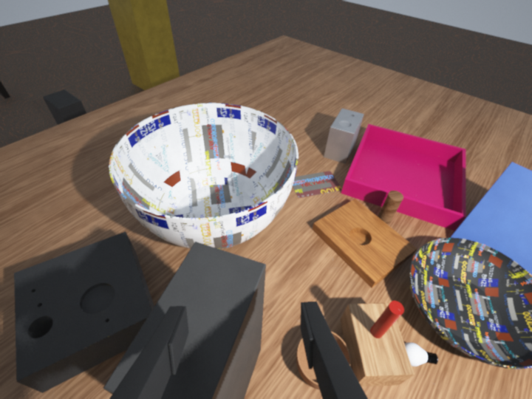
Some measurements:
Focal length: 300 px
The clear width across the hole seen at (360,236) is 33 millimetres.
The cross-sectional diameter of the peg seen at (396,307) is 14 millimetres.
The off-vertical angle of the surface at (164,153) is 20 deg.
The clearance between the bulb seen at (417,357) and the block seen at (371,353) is 8 millimetres.
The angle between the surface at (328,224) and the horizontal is 0 deg.
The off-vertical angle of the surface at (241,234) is 14 deg.
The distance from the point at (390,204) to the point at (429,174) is 185 millimetres.
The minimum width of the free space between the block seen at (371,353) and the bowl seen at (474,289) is 35 millimetres.
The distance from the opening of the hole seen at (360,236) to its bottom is 12 millimetres.
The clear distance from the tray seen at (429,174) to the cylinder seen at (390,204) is 18 millimetres.
